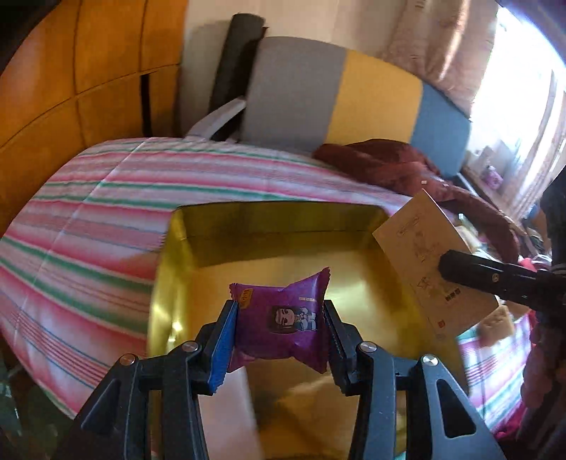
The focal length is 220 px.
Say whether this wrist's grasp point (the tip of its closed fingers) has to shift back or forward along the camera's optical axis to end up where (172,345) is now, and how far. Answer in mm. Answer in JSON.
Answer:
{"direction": "forward", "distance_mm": 39}

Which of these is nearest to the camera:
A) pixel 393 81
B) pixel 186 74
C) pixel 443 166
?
pixel 393 81

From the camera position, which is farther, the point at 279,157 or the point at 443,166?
the point at 443,166

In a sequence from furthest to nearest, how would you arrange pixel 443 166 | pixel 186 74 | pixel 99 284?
pixel 186 74
pixel 443 166
pixel 99 284

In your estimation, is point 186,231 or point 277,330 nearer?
point 277,330

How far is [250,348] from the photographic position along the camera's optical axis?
0.099 m

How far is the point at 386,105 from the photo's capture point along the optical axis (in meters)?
0.705

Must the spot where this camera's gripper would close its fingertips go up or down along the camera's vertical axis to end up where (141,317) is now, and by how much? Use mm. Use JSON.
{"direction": "down", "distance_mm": 38}

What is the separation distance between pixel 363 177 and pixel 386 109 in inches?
24.70

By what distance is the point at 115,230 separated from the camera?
243mm

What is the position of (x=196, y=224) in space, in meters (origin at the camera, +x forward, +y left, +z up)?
(0.243, 0.096, 0.027)

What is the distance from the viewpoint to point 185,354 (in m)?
0.071

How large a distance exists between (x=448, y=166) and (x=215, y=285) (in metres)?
1.186

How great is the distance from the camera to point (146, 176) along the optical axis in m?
0.329

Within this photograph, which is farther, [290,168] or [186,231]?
[290,168]

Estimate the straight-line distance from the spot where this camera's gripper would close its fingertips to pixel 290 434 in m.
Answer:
0.127

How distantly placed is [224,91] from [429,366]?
1.105 meters

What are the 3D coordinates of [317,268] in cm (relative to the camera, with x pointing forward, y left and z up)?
(25.8, -4.7, -2.5)

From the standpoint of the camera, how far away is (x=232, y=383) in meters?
0.140

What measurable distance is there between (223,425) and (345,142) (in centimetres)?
98.7

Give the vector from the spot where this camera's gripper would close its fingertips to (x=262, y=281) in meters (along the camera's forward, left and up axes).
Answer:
(0.104, 0.017, -0.003)

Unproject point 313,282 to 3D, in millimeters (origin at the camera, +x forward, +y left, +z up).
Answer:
(115, -19, -19)

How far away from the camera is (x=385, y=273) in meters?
0.270

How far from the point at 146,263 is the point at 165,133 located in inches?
43.47

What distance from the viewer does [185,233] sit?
246mm

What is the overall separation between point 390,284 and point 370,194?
0.199 metres

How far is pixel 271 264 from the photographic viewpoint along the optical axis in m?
0.252
